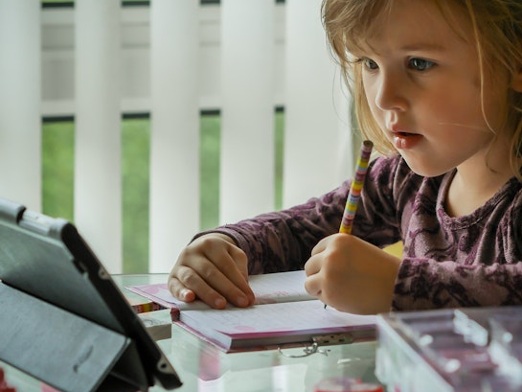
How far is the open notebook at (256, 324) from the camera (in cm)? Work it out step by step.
Opposite edges: (130, 287), (375, 336)
Actual size: about 25.8 cm
Size in pixels = sqrt((375 - 130)^2 + (336 - 287)^2) = 250 px
Focal length: about 1790 px
Distance = focal length * actual size / size in pixels = 1790 * 25.8 / 250 = 184.7 cm
